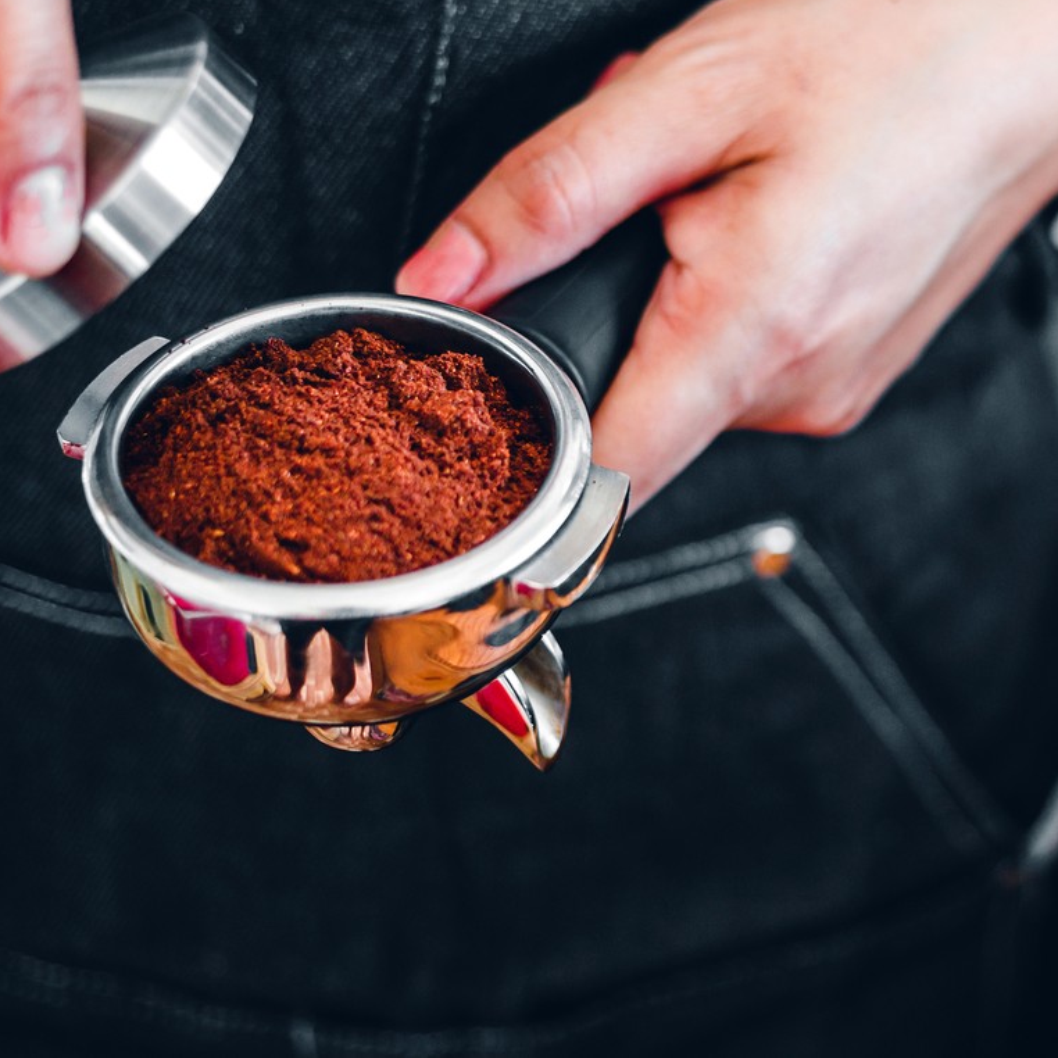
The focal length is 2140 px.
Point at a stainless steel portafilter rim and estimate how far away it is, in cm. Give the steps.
Pixel: (335, 593)
Edge pixels: (84, 469), (585, 449)
Apparent span = √((585 − 84)² + (469 − 449)²) = 501 px
Physical span ≈ 6.7 cm
Distance from the camera = focal length × physical span / apparent span = 2140 × 6.7 / 501 = 28.6 cm
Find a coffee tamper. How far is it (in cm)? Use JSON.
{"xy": [121, 220], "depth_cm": 29.8}
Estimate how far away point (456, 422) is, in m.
0.304
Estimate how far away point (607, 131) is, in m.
0.346
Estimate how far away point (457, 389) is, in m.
0.310
